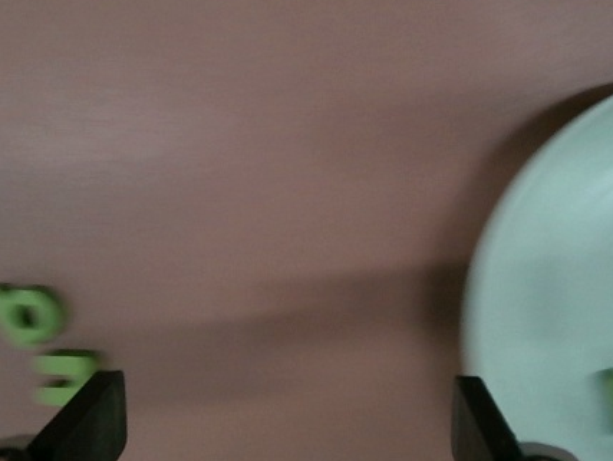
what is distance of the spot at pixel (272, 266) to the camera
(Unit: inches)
9.5 in
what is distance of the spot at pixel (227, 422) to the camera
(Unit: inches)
10.0 in
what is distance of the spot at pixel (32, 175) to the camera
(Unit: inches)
9.4 in
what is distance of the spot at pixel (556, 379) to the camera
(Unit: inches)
9.4 in
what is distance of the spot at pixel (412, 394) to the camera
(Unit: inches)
9.8 in
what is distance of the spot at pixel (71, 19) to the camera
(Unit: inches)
9.0 in
